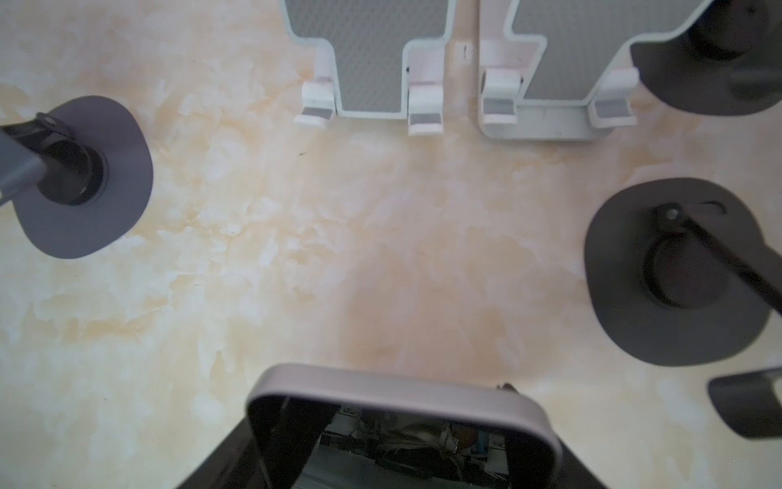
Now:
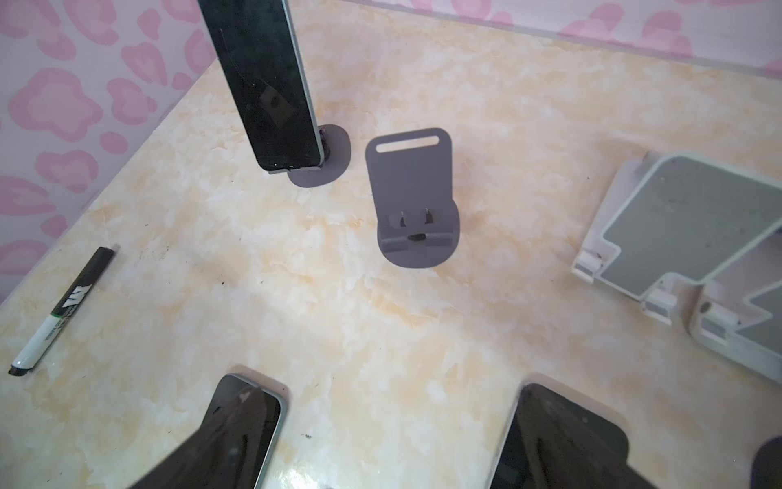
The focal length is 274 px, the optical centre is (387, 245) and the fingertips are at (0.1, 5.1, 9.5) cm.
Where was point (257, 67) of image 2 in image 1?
out of view
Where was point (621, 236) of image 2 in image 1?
[317, 17]
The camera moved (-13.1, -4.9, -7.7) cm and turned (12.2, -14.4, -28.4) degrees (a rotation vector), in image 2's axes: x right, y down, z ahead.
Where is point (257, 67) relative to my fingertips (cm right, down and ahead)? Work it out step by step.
Match in image 1: out of view, so can't triangulate
Depth ≈ 23.1 cm
Right of the camera ≈ -11.0 cm
Down from the camera ≈ -14.0 cm
From the fingertips = (right, down, depth) - fingertips = (-11.0, -14.0, 23.1) - (0.1, 5.1, 9.5) = (-11.1, -19.1, 13.6) cm
If I closed now, would that point be between the fingertips? no
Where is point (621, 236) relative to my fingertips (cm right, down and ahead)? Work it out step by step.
Match in image 1: (317, 17)
Lens distortion: small
Without the rotation = (317, 17) rotated by (-12.2, 14.4, 28.4) degrees = (478, 109)
Parallax in x = 478 - 621 = -143 px
Pixels from centre = 478 - 387 = 91 px
Depth = (focal length × move right - pixels from centre × move ahead) / parallax = (274 × (-13.1) - 91 × (-7.7)) / (-143) = (-3589.4 - (-700.7)) / (-143) = -2888.7 / (-143) = 20.2 cm
Right of the camera = (x - centre x) × depth / focal length = (621 - 387) × 20.2 / 274 = 17.3 cm
Down from the camera = (y - centre y) × depth / focal length = (236 - 245) × 20.2 / 274 = -0.7 cm
From the fingertips = (right, down, depth) - fingertips = (17.3, -0.7, 20.2) - (0.1, 5.1, 9.5) = (17.2, -5.8, 10.7) cm
If I closed now, would that point be between the fingertips? no
